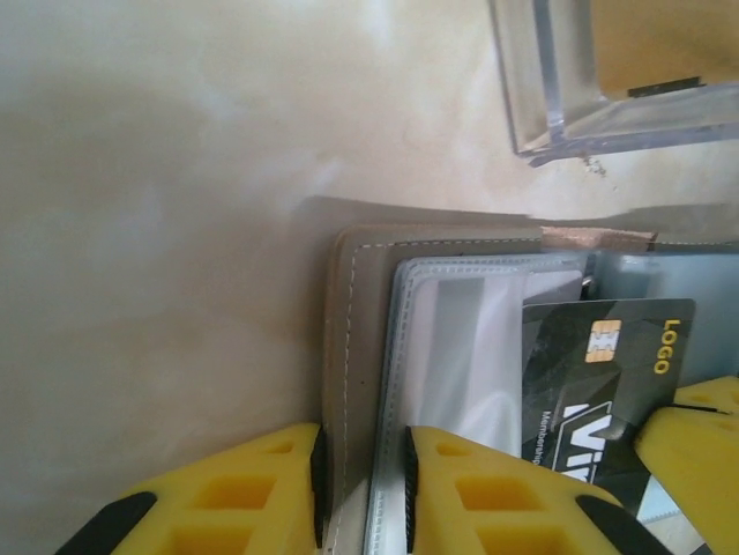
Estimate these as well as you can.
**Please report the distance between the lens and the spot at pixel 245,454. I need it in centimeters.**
7.6 centimeters from the camera.

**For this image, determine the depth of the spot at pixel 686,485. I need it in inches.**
It's 4.5 inches away.

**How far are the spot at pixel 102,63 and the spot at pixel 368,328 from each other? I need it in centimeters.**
5.8 centimeters

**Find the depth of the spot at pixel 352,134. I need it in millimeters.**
Estimated at 82 millimeters.

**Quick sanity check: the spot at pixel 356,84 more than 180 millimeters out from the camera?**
no

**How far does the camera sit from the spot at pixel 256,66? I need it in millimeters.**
Somewhere near 71 millimeters.

